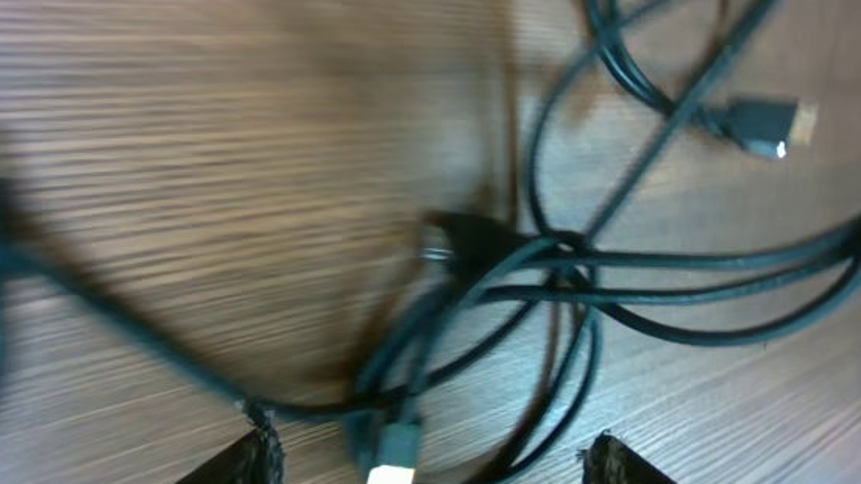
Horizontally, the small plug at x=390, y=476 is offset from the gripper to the left.
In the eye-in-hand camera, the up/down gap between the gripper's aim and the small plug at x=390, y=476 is 7 cm down.
